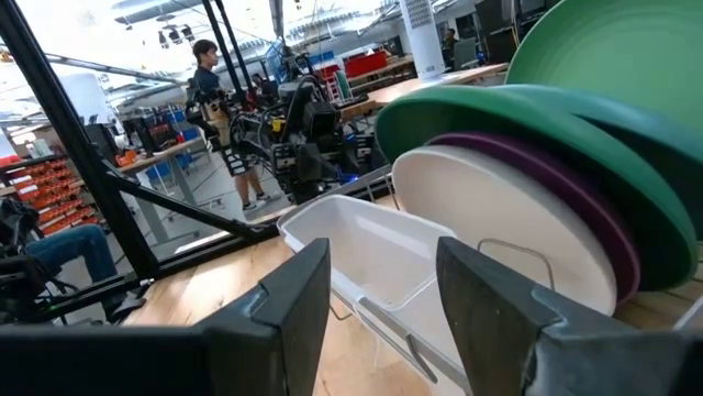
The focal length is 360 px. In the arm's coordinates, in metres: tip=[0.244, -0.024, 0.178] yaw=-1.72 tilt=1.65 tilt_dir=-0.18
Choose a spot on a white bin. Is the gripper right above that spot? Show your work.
White bin: at (381, 238)
Spot straight below the gripper: below the image
Offset right in the image ≈ -0.004 m
Offset up in the image ≈ 0.150 m
Image right, in the arm's axes = (cos(yaw), sin(yaw)) = (cos(-1.72), sin(-1.72)) = (-0.149, -0.989)
Image up, in the arm's axes = (-sin(yaw), cos(yaw)) = (0.989, -0.149)
Move = offset right * image right + offset up * image up = -0.004 * (-0.149, -0.989) + 0.150 * (0.989, -0.149) = (0.149, -0.018) m
New position = tip + move = (0.244, -0.024) + (0.149, -0.018) = (0.393, -0.042) m
Length of the move = sqrt(0.149^2 + (-0.018)^2) = 0.150 m
Lined up (within 0.02 m)? 0.150 >= 0.02, so no
